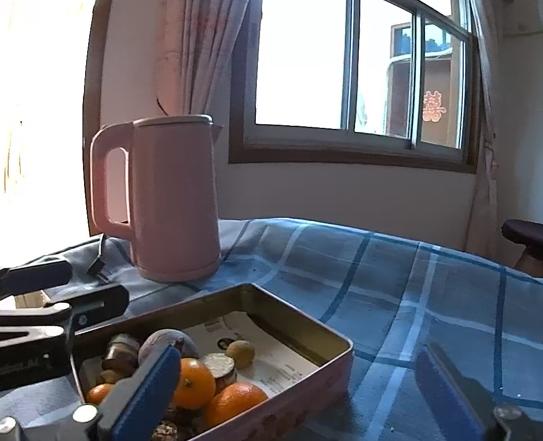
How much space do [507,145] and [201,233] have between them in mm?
2604

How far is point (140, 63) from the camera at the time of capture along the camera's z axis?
96.6 cm

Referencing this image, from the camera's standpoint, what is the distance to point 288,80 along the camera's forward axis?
135.4 centimetres

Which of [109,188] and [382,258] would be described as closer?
[382,258]

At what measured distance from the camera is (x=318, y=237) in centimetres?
47.8

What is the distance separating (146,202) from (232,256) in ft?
0.537

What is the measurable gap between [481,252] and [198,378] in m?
2.547

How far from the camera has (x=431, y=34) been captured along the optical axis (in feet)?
5.580

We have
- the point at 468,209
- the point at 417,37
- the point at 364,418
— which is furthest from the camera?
the point at 468,209

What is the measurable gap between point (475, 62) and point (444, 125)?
24.04 inches

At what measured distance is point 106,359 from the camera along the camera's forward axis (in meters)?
0.222

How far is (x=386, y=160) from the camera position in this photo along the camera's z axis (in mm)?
1607

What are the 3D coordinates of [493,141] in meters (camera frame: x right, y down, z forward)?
(1.657, -0.661, 1.950)

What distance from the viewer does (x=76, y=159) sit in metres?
1.008

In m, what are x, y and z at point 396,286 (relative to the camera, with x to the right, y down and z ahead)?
(0.160, 0.083, 0.381)

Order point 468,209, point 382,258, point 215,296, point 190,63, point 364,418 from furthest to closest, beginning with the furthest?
point 468,209
point 190,63
point 382,258
point 215,296
point 364,418

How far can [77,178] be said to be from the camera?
3.368 ft

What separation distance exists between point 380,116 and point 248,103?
2.786ft

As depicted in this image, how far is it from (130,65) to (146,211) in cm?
82.5

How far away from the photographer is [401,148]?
1.743 meters

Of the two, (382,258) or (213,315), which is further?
(382,258)

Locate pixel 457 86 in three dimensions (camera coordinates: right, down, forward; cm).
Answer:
(133.4, -103.8, 193.0)

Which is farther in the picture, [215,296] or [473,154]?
[473,154]
